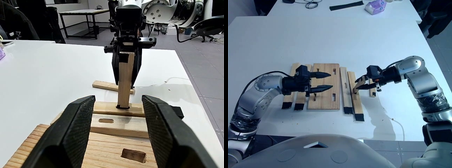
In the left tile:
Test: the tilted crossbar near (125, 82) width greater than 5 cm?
no

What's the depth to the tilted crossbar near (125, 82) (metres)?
Approximately 0.200 m.

